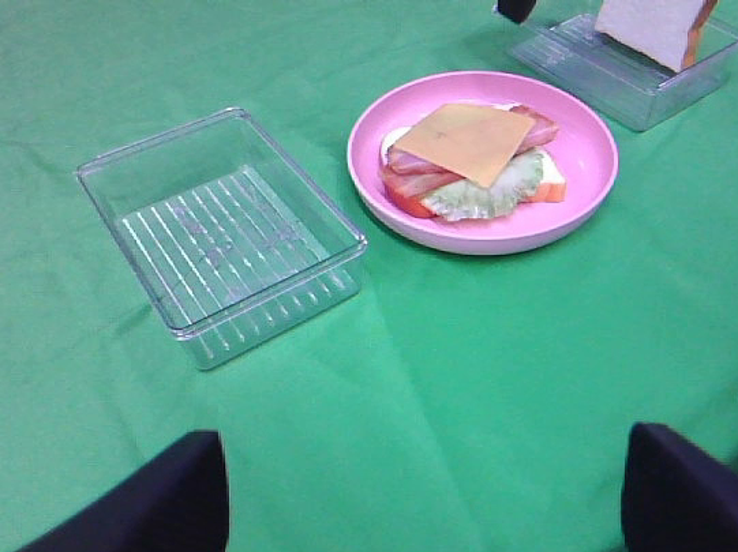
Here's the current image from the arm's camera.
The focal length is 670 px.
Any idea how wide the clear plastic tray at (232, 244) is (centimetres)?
Roughly 13.7 centimeters

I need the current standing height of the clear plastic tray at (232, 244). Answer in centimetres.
Roughly 5.0 centimeters

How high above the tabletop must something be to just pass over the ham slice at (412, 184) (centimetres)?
Roughly 3.2 centimeters

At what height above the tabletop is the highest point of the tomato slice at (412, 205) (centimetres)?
Roughly 2.3 centimeters

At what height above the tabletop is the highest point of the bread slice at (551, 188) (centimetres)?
Roughly 2.5 centimeters

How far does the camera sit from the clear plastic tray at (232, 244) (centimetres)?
Roughly 50.2 centimeters

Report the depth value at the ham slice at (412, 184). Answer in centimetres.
Roughly 50.0 centimeters

